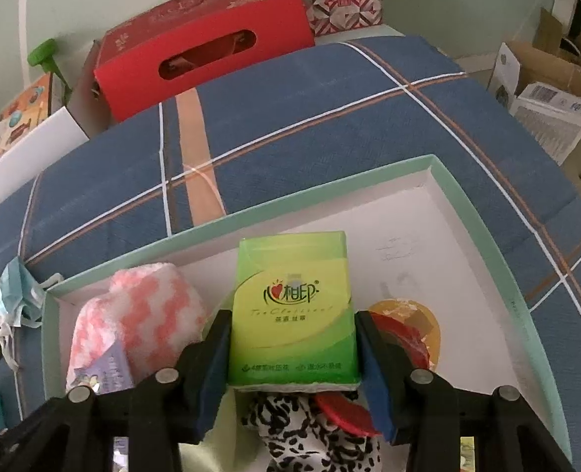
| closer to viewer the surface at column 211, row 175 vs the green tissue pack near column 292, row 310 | green tissue pack near column 292, row 310 |
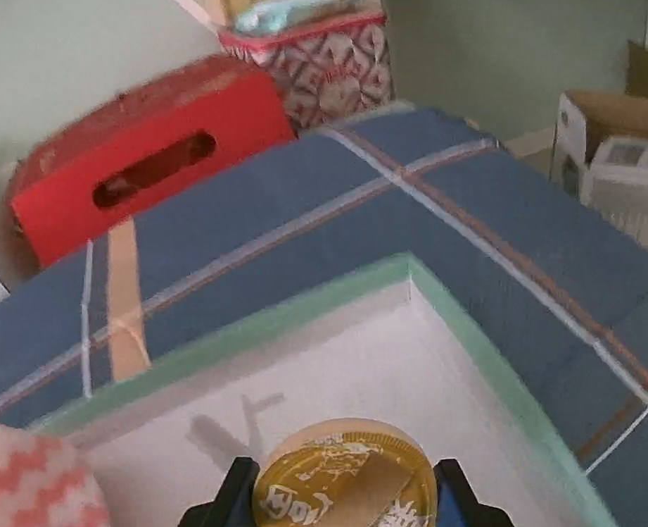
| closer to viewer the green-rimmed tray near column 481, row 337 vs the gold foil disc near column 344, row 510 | gold foil disc |
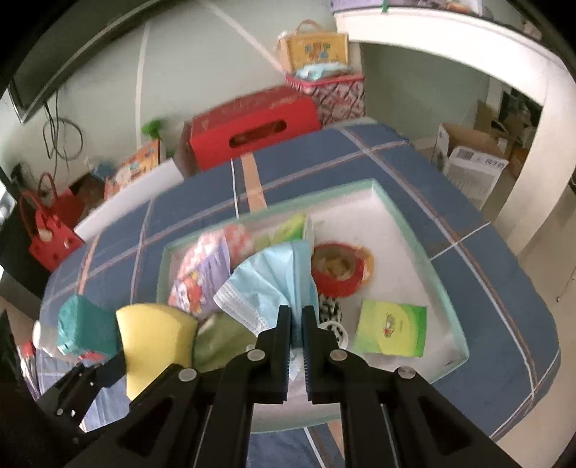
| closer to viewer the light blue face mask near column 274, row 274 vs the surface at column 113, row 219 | light blue face mask near column 274, row 274 |
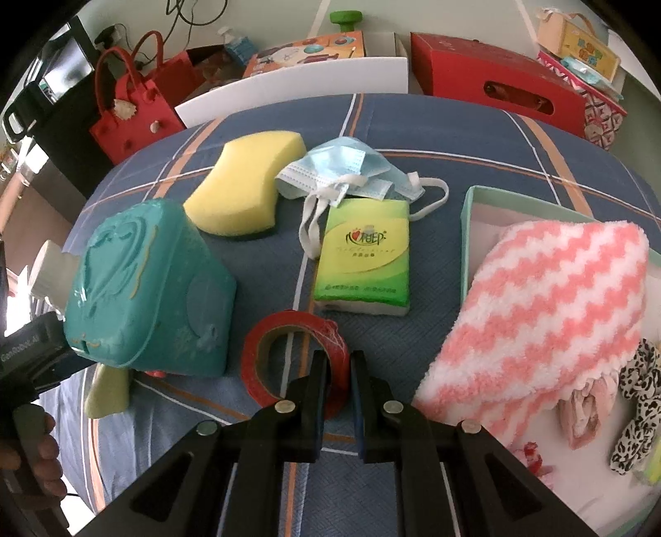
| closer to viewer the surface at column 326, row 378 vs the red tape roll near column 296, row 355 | surface at column 326, row 378 |
